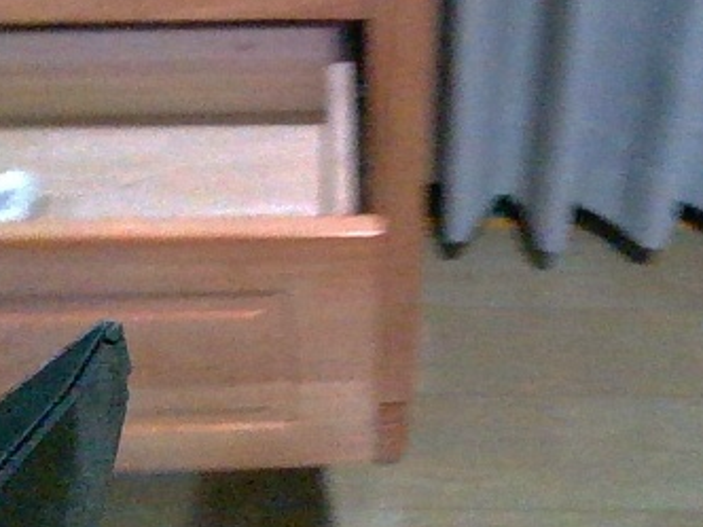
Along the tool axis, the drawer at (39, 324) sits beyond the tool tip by 22 cm.
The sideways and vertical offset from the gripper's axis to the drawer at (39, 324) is 17 cm left and 18 cm down.
